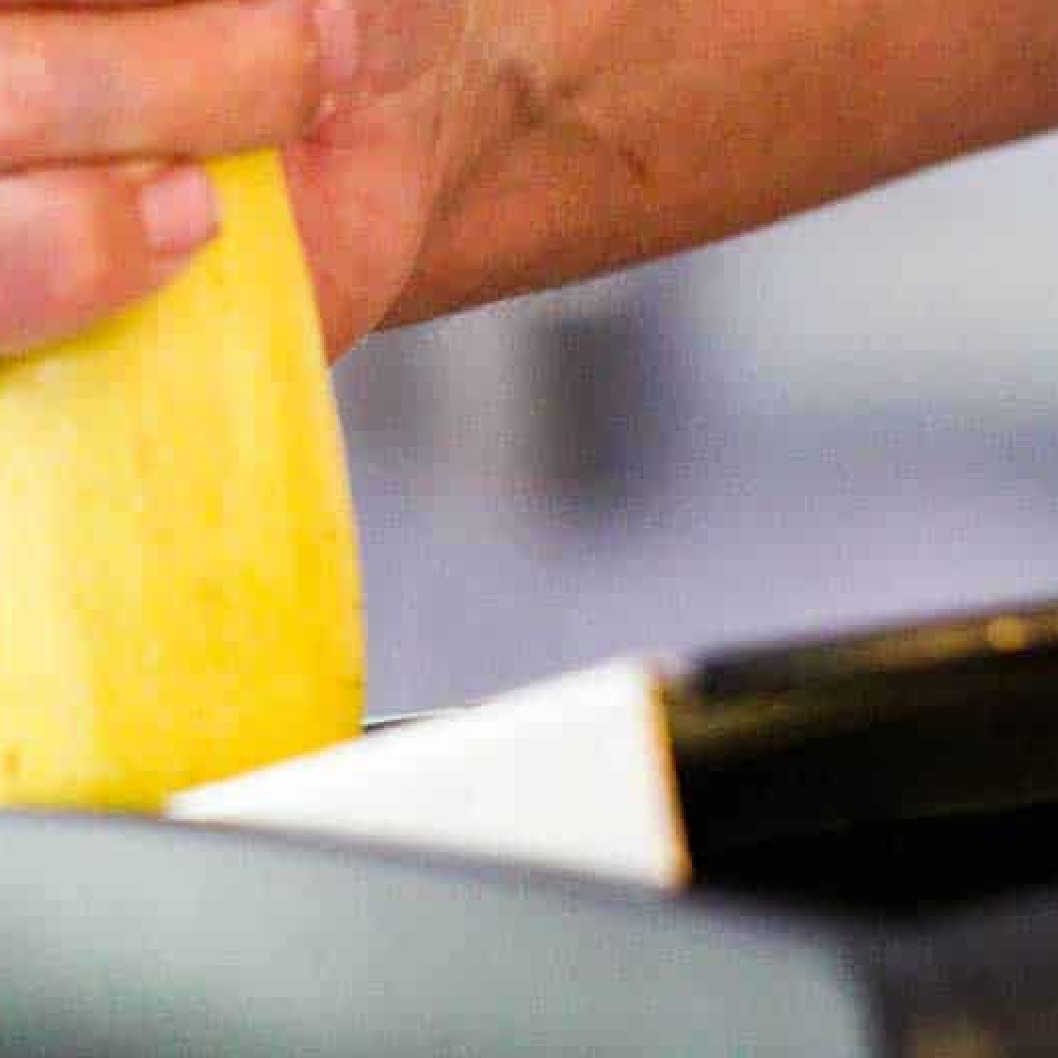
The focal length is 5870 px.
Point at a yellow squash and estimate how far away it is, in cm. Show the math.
Pixel: (148, 537)
Edges: (65, 804), (270, 154)
Size in the image = √((270 - 65)² + (804 - 154)²) = 682 px
Real size ≈ 7.7 cm
Depth = focal length · real size / size in the image = 5870 · 7.7 / 682 = 66.3 cm
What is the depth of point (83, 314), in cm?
66.0
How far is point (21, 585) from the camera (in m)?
0.663
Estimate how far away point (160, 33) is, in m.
0.674
